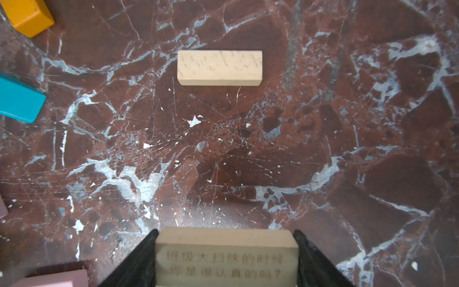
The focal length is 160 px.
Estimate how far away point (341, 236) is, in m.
0.153
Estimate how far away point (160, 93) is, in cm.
15.7
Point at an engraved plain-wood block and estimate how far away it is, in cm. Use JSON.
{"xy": [204, 68], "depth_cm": 14.3}
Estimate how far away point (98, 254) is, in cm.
15.3
